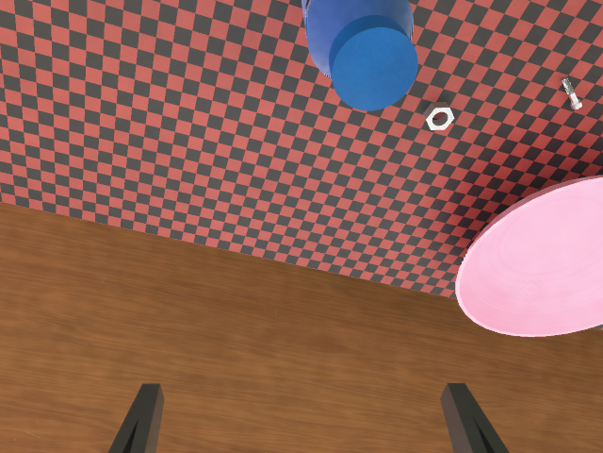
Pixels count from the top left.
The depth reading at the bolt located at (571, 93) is thirty centimetres.
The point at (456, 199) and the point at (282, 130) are fifteen centimetres apart.
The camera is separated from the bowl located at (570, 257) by forty-one centimetres.
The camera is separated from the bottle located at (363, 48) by sixteen centimetres.
